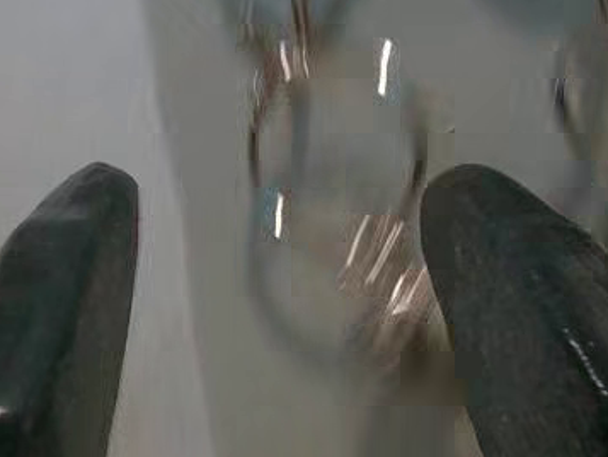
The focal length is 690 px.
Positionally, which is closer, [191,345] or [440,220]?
[440,220]

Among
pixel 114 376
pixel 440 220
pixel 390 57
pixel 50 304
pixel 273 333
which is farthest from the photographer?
pixel 273 333

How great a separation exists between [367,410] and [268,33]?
83 mm

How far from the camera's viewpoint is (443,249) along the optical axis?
4.09 inches

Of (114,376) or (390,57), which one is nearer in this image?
(114,376)

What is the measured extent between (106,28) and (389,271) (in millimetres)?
101

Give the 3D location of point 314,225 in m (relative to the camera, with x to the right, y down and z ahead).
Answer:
(0.002, -0.001, 0.152)

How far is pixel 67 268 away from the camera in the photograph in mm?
69

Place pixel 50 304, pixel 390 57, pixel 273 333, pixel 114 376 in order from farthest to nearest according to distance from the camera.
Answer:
1. pixel 273 333
2. pixel 390 57
3. pixel 114 376
4. pixel 50 304

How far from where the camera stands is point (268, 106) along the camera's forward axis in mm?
151

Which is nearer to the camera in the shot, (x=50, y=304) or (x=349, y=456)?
(x=50, y=304)

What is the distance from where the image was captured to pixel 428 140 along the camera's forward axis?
0.430ft

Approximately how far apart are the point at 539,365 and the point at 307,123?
0.278 feet

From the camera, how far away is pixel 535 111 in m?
0.118

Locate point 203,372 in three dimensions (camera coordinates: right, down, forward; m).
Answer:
(-0.027, 0.038, 0.187)

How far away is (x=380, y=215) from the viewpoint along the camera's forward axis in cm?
14.1

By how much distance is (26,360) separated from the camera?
0.060m

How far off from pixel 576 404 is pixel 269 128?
0.099 meters

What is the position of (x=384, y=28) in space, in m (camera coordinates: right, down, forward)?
(0.015, -0.038, 0.130)

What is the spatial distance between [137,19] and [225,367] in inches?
3.63

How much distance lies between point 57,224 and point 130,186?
0.023 meters

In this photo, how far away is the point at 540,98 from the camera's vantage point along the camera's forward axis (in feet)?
0.383

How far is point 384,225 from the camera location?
14.1 cm
